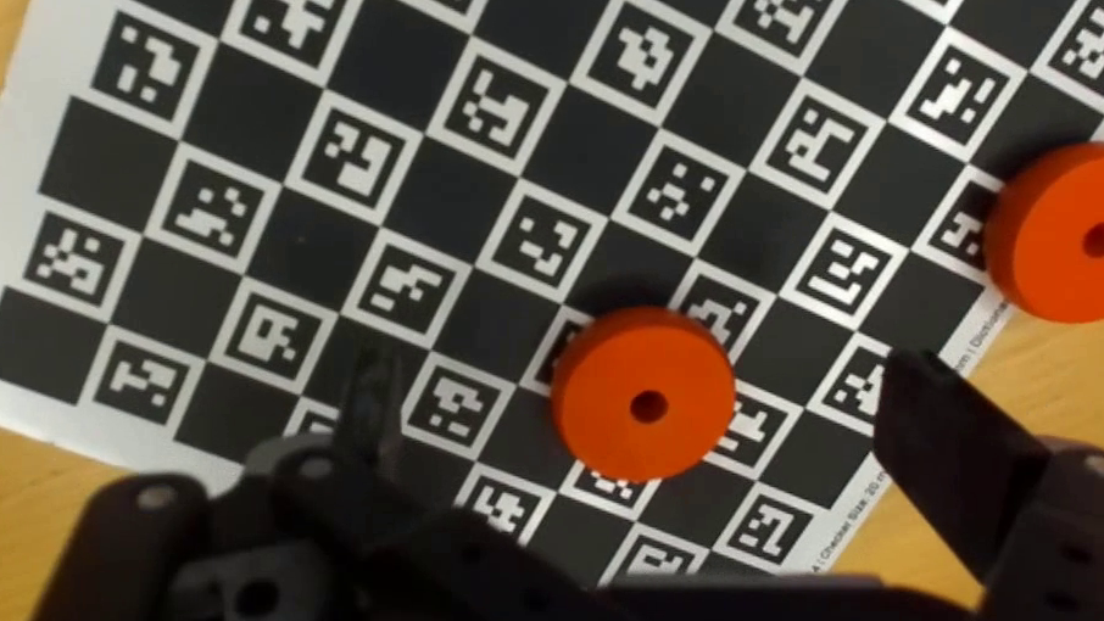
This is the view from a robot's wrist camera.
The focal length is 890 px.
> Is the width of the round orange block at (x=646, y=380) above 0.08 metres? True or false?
False.
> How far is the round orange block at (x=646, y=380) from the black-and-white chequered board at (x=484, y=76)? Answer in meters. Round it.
0.07 metres.
